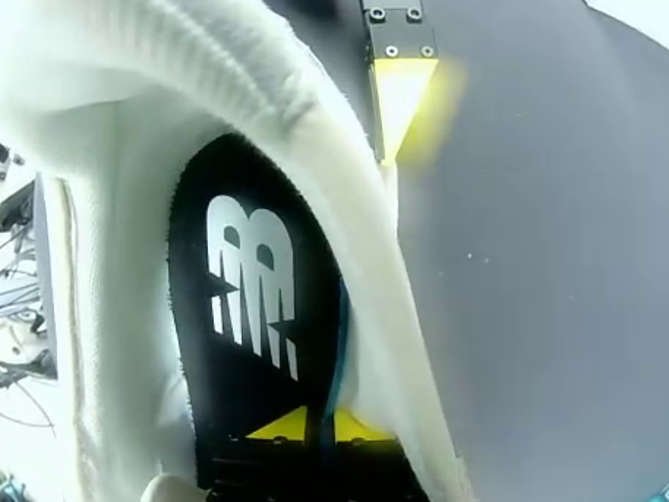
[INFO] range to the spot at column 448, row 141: 12 cm
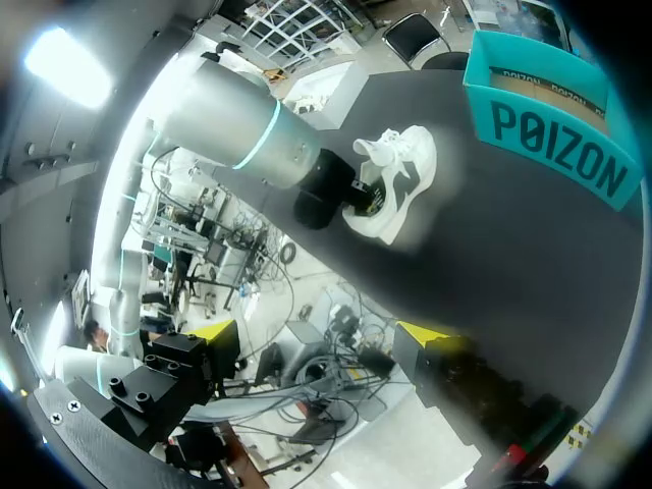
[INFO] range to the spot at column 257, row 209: 87 cm
